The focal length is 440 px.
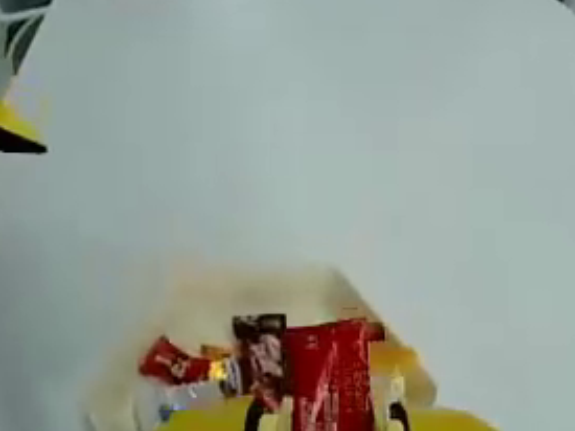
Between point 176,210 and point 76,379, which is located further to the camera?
point 176,210

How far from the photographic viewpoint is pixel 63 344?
29.1cm

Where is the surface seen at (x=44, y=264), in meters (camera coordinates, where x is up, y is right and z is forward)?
(-0.041, -0.205, 0.331)

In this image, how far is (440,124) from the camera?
48.9 cm

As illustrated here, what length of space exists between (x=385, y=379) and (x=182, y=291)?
0.151 meters

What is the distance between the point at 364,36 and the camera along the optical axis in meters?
0.612

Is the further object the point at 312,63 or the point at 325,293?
the point at 312,63

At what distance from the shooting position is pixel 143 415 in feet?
0.833

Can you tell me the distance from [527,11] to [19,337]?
3.470ft

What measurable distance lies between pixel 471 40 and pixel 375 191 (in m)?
0.426

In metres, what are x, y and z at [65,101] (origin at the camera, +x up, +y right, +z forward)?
(0.133, -0.265, 0.466)

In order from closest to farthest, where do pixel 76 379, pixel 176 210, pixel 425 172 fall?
pixel 76 379, pixel 176 210, pixel 425 172

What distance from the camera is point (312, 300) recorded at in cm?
32.2

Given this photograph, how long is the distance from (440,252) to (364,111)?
7.74 inches

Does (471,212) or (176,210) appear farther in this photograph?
(471,212)

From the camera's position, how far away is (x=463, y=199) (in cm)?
41.5

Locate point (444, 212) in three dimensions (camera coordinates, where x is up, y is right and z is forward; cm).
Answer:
(0.3, 14.8, 40.2)

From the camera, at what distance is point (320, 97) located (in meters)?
0.498

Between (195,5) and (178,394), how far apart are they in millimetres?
591

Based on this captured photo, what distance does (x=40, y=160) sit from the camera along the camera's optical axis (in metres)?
0.405

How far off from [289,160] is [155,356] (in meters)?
0.231

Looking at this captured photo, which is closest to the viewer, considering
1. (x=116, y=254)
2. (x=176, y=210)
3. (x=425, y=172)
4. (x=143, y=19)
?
(x=116, y=254)

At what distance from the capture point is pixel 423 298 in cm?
34.1
